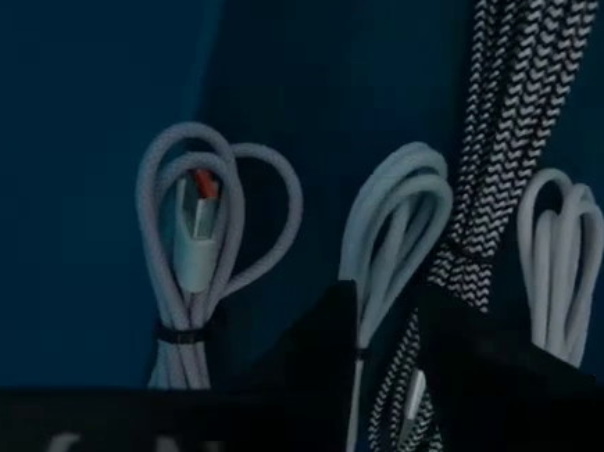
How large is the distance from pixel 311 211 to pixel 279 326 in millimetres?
36

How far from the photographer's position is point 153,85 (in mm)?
110

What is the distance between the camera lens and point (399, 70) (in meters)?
0.117

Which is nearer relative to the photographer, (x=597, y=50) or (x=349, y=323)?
(x=349, y=323)

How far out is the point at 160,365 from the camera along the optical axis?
13.0 centimetres

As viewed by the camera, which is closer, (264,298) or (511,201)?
(511,201)

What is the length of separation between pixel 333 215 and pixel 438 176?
0.032 m

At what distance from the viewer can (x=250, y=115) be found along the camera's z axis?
0.122 m

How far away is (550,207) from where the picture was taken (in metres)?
0.113

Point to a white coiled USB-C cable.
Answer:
(385, 225)

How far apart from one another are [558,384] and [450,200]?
0.194 feet

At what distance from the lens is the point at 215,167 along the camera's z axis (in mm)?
115

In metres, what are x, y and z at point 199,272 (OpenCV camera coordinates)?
(-0.025, 0.012, 0.117)

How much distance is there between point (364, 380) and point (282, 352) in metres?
0.071

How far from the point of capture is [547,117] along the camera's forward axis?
10.4 cm

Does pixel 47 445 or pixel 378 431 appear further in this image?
pixel 378 431

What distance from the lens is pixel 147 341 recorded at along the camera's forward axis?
134 millimetres

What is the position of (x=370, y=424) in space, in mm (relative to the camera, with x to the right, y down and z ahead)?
(21, 60, 134)
